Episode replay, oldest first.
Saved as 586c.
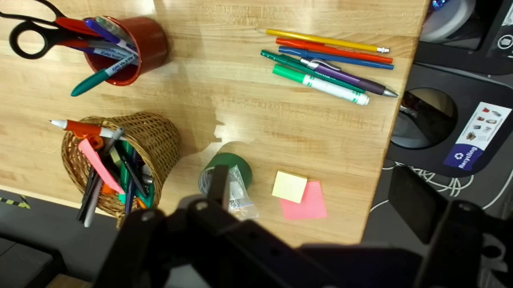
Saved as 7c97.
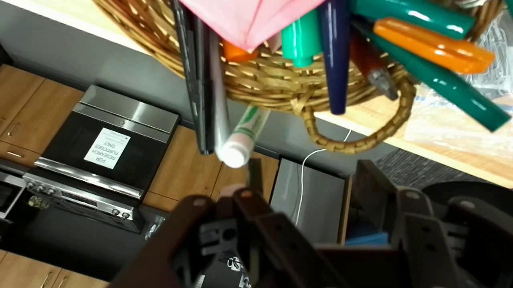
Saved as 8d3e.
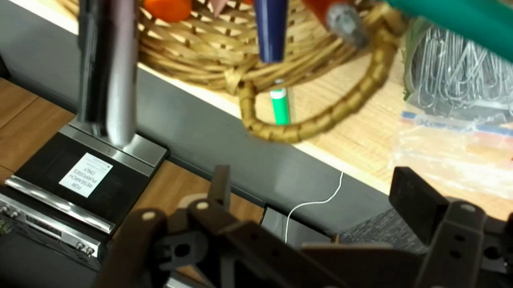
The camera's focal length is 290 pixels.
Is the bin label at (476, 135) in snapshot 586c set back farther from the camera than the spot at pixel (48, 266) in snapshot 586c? nope
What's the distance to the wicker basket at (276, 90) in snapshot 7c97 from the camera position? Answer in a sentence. The wicker basket at (276, 90) in snapshot 7c97 is at a depth of 0.170 meters.
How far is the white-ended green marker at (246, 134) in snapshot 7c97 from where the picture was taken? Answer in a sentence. The distance between the lens and the white-ended green marker at (246, 134) in snapshot 7c97 is 0.160 meters.
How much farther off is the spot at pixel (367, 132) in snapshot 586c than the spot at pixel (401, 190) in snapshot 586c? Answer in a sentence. The spot at pixel (367, 132) in snapshot 586c sits deeper in the scene than the spot at pixel (401, 190) in snapshot 586c, by 0.281 meters.
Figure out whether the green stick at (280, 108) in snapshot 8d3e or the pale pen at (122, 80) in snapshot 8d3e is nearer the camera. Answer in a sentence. Of the pale pen at (122, 80) in snapshot 8d3e and the green stick at (280, 108) in snapshot 8d3e, the lower depth value goes to the pale pen.
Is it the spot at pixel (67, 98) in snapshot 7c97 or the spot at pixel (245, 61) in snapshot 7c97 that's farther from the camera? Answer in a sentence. Of the spot at pixel (67, 98) in snapshot 7c97 and the spot at pixel (245, 61) in snapshot 7c97, the one farther from the camera is the spot at pixel (67, 98) in snapshot 7c97.
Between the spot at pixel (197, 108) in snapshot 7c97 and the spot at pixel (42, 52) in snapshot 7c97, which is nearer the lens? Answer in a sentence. Weighing the spot at pixel (42, 52) in snapshot 7c97 against the spot at pixel (197, 108) in snapshot 7c97 for camera distance, the nearer is the spot at pixel (197, 108) in snapshot 7c97.
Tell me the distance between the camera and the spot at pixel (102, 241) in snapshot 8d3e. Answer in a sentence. From where the picture was taken, the spot at pixel (102, 241) in snapshot 8d3e is about 1.855 meters away.
